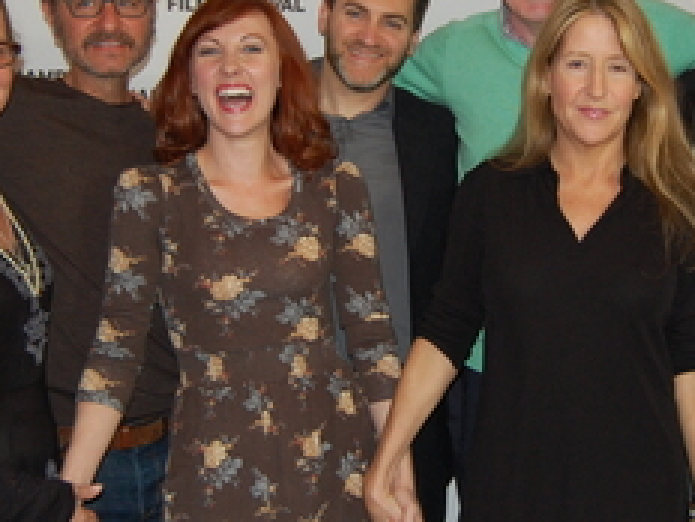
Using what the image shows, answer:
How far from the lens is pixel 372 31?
239 centimetres

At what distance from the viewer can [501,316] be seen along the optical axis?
79.5 inches

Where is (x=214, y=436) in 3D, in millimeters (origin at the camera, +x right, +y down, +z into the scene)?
(-241, 320, 2056)

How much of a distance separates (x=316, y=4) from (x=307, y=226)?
124cm

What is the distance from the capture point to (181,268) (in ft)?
6.84

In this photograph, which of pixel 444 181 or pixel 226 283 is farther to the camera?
pixel 444 181

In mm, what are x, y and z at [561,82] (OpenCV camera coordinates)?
(407, -338, 2018)

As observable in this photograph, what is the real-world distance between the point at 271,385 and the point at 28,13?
5.46 ft

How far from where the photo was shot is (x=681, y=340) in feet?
6.60

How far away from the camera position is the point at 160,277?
2.11 metres

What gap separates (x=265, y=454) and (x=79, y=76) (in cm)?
102

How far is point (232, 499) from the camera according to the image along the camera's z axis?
204cm

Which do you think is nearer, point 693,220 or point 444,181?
point 693,220

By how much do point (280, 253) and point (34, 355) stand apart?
48 cm

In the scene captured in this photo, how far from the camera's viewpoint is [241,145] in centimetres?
212

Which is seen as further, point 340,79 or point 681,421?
point 340,79

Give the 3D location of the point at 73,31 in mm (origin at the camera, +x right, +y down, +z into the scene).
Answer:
(-621, -526, 2519)

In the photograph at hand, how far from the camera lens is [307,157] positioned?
2.14 m

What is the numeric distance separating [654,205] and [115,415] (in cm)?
108

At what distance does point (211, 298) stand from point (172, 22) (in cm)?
139

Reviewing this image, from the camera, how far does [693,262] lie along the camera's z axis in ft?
6.51
